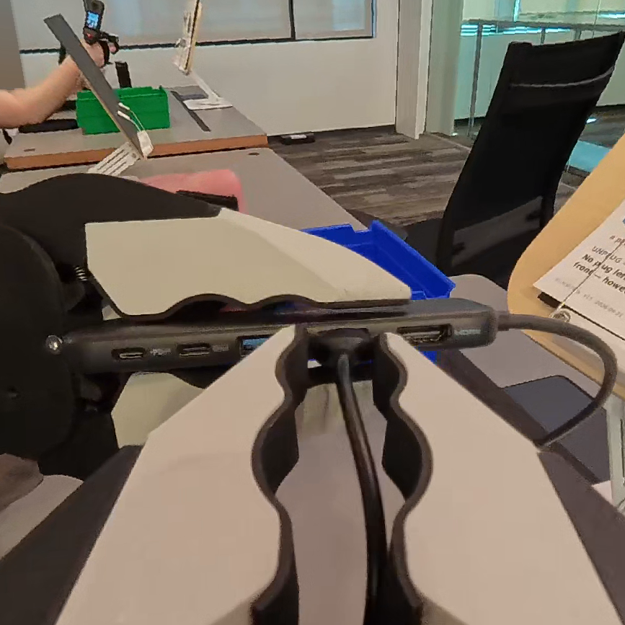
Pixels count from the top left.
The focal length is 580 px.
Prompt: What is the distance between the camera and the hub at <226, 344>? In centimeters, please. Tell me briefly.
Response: About 15.7 cm.

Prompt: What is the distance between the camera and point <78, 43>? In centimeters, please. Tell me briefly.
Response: About 140.4 cm.

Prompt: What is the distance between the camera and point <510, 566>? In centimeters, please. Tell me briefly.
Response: About 6.9 cm.

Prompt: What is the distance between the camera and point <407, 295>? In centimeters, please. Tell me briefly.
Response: About 15.8 cm.

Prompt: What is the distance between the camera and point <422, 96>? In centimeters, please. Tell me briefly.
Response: About 523.9 cm.

